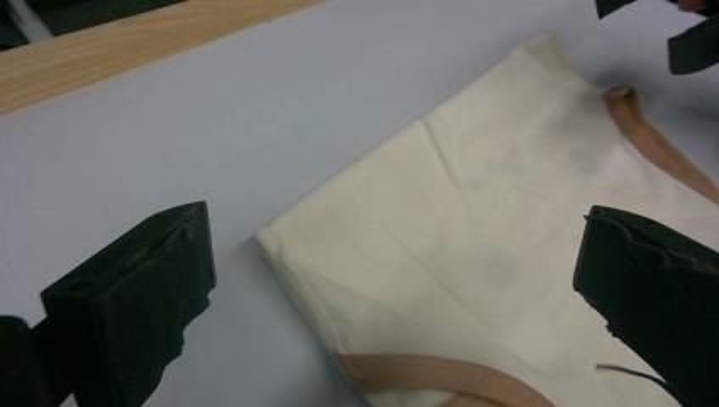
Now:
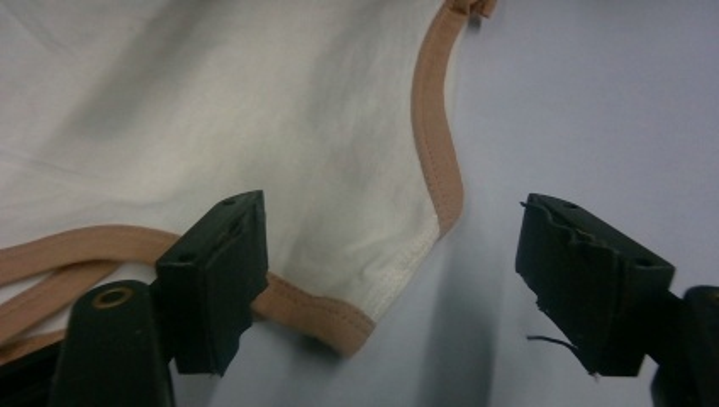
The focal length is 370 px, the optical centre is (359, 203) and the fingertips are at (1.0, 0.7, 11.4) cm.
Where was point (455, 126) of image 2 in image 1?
out of view
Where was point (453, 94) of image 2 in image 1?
out of view
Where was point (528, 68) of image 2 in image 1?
out of view
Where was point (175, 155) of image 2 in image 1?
[545, 326]
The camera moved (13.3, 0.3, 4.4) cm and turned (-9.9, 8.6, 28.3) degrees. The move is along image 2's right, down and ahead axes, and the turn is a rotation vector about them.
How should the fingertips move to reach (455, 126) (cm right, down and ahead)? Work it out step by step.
Same point in image 1: out of view, so can't triangulate
Depth ≈ 14.6 cm
Right of the camera = (x - centre x) * depth / focal length = (455 - 359) * 14.6 / 370 = 3.8 cm
Down from the camera = (y - centre y) * depth / focal length = (126 - 203) * 14.6 / 370 = -3.0 cm
From the fingertips = (right, down, depth) - fingertips = (3.8, -3.0, 14.6) - (1.0, 0.7, 11.4) = (2.8, -3.7, 3.2) cm
Between the fingers? no
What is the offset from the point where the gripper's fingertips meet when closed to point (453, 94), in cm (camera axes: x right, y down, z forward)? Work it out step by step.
Same point in image 1: out of view, so can't triangulate
Depth ≈ 15.4 cm
Right of the camera = (x - centre x) * depth / focal length = (453 - 359) * 15.4 / 370 = 3.9 cm
Down from the camera = (y - centre y) * depth / focal length = (94 - 203) * 15.4 / 370 = -4.5 cm
From the fingertips = (right, down, depth) - fingertips = (3.9, -4.5, 15.4) - (1.0, 0.7, 11.4) = (2.9, -5.2, 4.0) cm
Between the fingers? no
